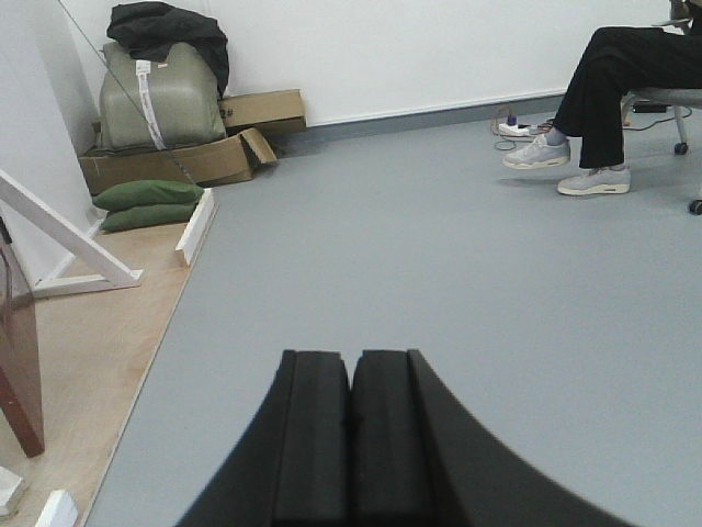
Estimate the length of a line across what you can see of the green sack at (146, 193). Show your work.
Physical size ~ 47.4 cm
Edge pixels: (93, 199), (201, 188)
Size in the image = sqrt((201 - 93)**2 + (199 - 188)**2) = 109 px
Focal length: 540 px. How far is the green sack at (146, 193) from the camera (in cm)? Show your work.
Distance = focal length * physical size / size in the image = 540 * 47.4 / 109 = 234.8 cm
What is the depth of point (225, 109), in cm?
306.3
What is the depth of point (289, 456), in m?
0.096
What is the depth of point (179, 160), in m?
2.838
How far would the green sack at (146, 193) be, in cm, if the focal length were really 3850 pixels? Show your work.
Distance = focal length * physical size / size in the image = 3850 * 47.4 / 109 = 1674.2 cm
